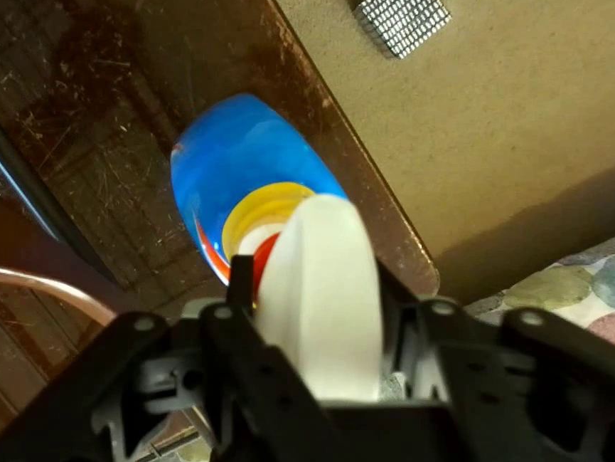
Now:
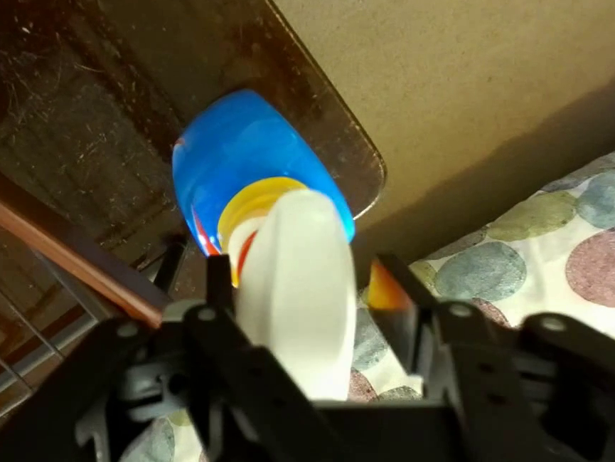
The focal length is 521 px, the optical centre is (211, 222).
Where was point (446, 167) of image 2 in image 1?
[465, 228]
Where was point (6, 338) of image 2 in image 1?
hidden
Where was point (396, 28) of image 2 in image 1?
[426, 93]
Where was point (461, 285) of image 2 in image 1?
hidden
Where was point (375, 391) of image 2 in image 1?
hidden
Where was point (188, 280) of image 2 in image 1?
hidden
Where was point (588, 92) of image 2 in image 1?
[607, 169]
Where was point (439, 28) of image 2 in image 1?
[468, 97]
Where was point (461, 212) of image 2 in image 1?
[476, 272]
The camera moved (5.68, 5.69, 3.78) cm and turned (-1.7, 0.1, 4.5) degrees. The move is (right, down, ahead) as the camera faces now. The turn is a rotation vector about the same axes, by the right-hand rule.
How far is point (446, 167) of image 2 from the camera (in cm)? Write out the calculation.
In image 1: (465, 228)
Lens distortion: small
With the camera's turn undone = (465, 228) rotated by (1.7, -0.1, -4.5) degrees = (463, 193)
Parallax in y = 193 − 167 = 26 px
Pixels from centre = 193 − 222 = -29 px
Depth = (focal length × move down − pixels from centre × move ahead) / parallax = (521 × 5.69 − (-29) × 3.78) / 26 = (2964.49 − (-109.62)) / 26 = 3074.11 / 26 = 118.2 cm
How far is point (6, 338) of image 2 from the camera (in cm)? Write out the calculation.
In image 1: hidden, so can't triangulate
Depth by eye ≈ 46.9 cm
